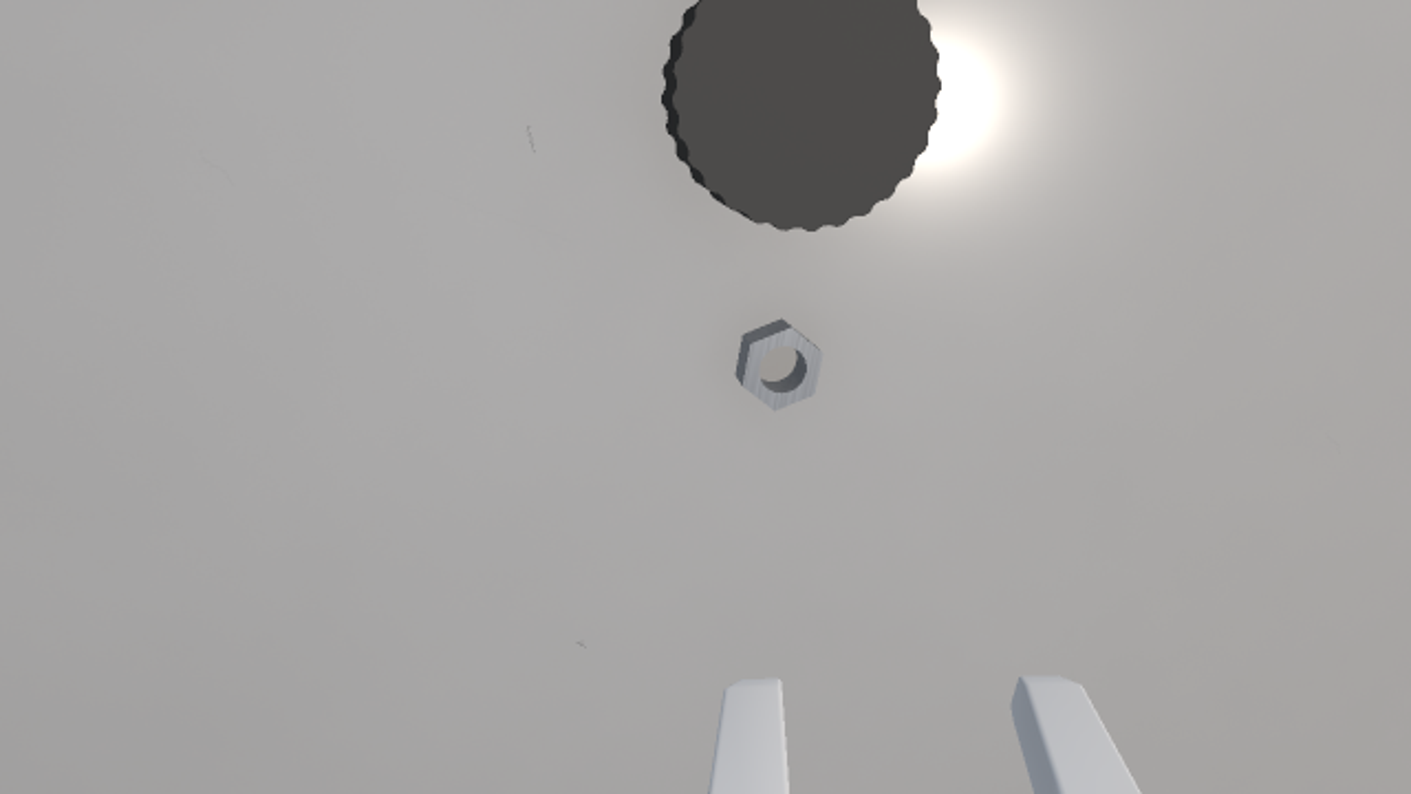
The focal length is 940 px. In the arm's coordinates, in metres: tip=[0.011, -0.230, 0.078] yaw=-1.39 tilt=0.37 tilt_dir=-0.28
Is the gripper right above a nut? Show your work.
Nut: pixel (785, 387)
Where the gripper would land: (720, 391)
Gap right in the picture ~ 0.014 m
Gap up in the picture ~ 0.002 m
Picture right, in the arm's axes = (cos(yaw), sin(yaw)) = (cos(-1.39), sin(-1.39)) = (0.180, -0.984)
Picture up, in the arm's axes = (-sin(yaw), cos(yaw)) = (0.984, 0.180)
Move = gap right * picture right + gap up * picture up = 0.014 * (0.180, -0.984) + 0.002 * (0.984, 0.180) = (0.004, -0.013) m
Goal = tip + move = (0.011, -0.230) + (0.004, -0.013) = (0.015, -0.243) m
Distance to move = sqrt(0.004**2 + (-0.013)**2) = 0.014 m
Lined up (within 0.02 m)? 0.014 < 0.02, so yes
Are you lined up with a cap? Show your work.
Cap: pixel (801, 104)
Where the gripper would land: (720, 391)
Gap right in the picture ~ 0.013 m
Gap up in the picture ~ 0.061 m
Picture right, in the arm's axes = (cos(yaw), sin(yaw)) = (cos(-1.39), sin(-1.39)) = (0.180, -0.984)
Picture up, in the arm's axes = (-sin(yaw), cos(yaw)) = (0.984, 0.180)
Move = gap right * picture right + gap up * picture up = 0.013 * (0.180, -0.984) + 0.061 * (0.984, 0.180) = (0.062, -0.002) m
Goal = tip + move = (0.011, -0.230) + (0.062, -0.002) = (0.073, -0.232) m
Distance to move = sqrt(0.062**2 + (-0.002)**2) = 0.062 m
Lined up (within 0.02 m)? 0.062 >= 0.02, so no
